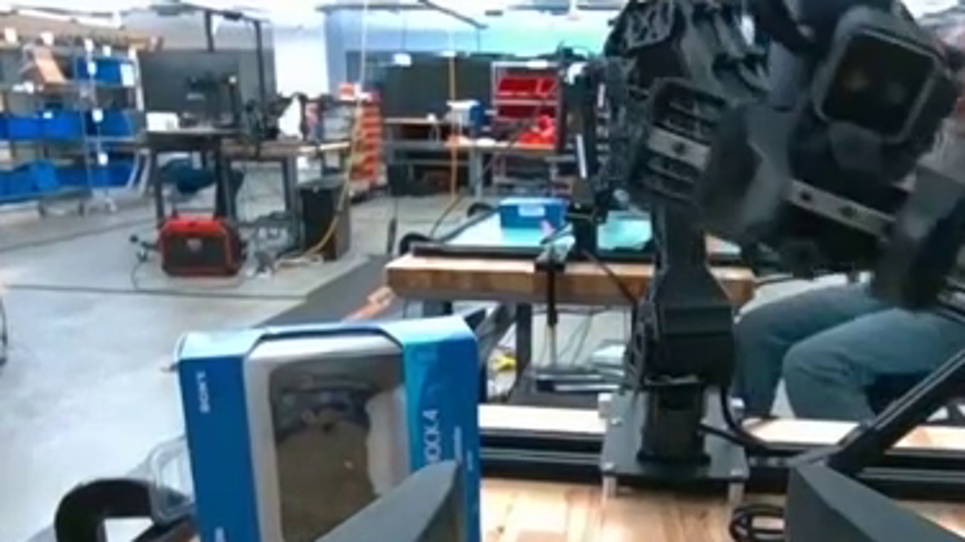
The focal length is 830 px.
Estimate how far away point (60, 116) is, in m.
4.958
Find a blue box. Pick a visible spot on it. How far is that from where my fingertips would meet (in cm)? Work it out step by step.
Where the fingertips would meet: pixel (649, 506), depth ~ 11.0 cm
Blue box: pixel (329, 407), depth ~ 52.7 cm
Ahead = object depth - fingertip depth = 52.7 - 11.0 = 41.7 cm
Right of the fingertips ~ -16.4 cm
Down from the fingertips ~ 1.0 cm
Total distance = sqrt(ahead**2 + right**2 + down**2) = sqrt(41.7**2 + (-16.4)**2 + 1.0**2) = 44.8 cm
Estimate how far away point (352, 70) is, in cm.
490.0
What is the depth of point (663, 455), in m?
0.691
